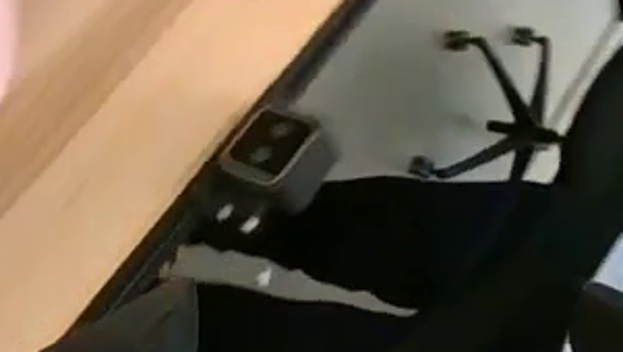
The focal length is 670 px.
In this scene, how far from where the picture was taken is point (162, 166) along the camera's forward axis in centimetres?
32.6

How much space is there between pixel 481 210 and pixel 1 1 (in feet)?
1.685

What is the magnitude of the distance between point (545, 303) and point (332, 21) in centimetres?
31.4

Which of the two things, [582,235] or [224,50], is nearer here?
[224,50]

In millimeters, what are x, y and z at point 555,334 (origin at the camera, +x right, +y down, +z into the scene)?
(197, 127, 531)

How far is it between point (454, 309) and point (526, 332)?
6.5cm

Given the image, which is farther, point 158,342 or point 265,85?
point 265,85

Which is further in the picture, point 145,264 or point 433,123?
point 433,123

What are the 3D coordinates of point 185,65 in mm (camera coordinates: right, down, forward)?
(-61, -53, 326)

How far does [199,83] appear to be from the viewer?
334mm

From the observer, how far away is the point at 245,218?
0.333 metres

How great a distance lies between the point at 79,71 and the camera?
288 mm

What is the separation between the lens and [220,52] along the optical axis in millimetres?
340

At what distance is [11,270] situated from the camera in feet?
0.921

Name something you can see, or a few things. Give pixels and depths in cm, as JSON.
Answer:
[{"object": "chair", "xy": [570, 230], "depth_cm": 60.8}]

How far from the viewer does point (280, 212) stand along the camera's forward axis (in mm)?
339

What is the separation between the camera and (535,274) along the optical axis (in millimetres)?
580

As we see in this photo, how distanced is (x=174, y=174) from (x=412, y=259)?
1.230ft
